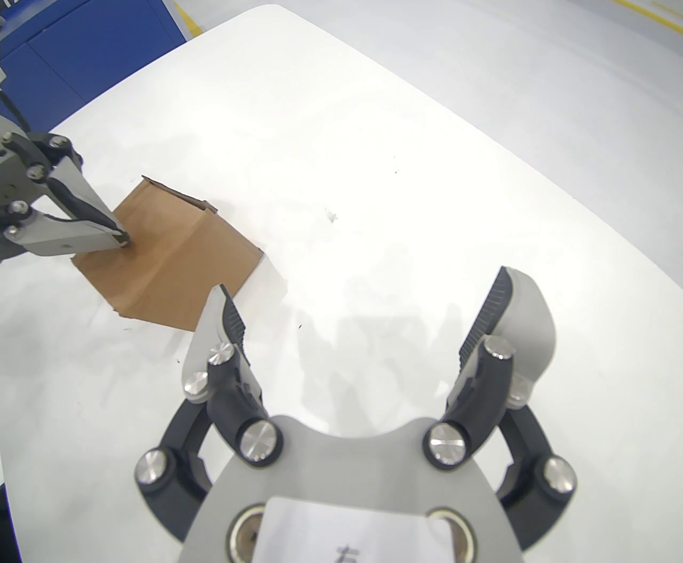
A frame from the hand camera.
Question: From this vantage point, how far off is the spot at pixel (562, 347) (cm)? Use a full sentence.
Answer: In camera coordinates, the spot at pixel (562, 347) has a depth of 17.6 centimetres.

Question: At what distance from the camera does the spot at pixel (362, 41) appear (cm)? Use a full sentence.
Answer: From the viewpoint of this photo, the spot at pixel (362, 41) is 159.3 centimetres away.

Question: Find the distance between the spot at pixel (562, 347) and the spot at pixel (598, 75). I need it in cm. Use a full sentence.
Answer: The segment joining the spot at pixel (562, 347) and the spot at pixel (598, 75) has a length of 188.4 centimetres.

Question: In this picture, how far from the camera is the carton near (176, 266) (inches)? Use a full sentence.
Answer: The range from the camera to the carton near (176, 266) is 6.1 inches.

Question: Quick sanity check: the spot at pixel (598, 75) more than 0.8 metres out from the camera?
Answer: yes

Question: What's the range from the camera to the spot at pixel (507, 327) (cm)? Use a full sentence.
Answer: The distance between the lens and the spot at pixel (507, 327) is 7.5 centimetres.

